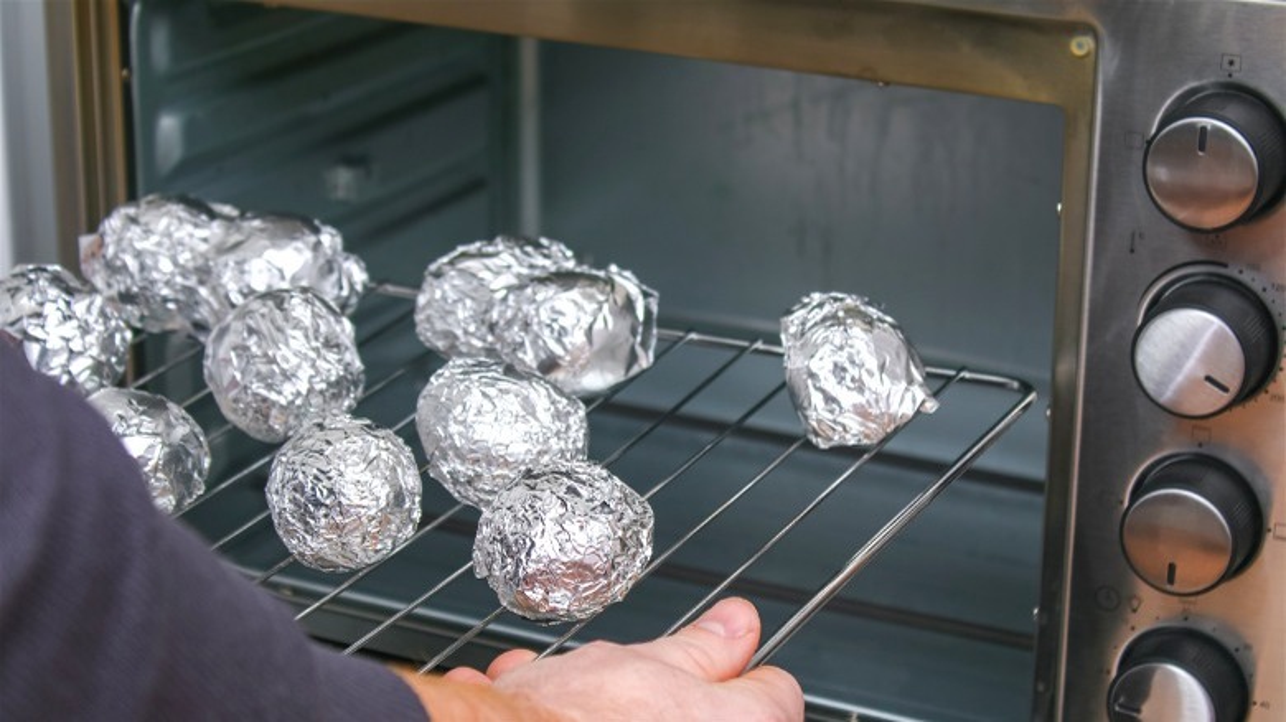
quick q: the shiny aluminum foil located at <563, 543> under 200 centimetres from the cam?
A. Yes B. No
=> A.
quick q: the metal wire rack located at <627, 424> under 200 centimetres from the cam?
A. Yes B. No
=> A.
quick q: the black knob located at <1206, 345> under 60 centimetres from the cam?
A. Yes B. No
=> B.
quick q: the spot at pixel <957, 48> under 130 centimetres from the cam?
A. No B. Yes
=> B.
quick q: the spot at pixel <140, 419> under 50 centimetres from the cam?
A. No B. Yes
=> A.
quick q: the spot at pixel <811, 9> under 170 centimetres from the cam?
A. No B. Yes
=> B.
